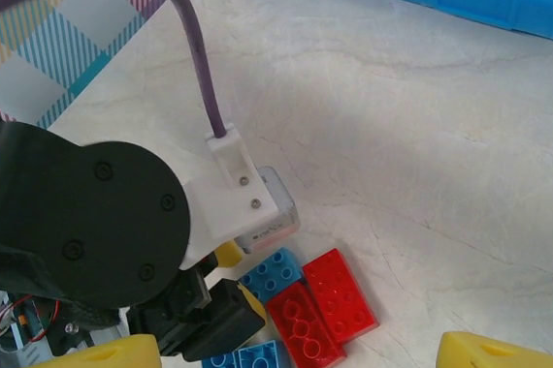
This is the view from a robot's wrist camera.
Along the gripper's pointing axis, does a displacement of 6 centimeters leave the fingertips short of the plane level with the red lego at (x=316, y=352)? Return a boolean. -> True
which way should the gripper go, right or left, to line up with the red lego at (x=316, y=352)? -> Right.
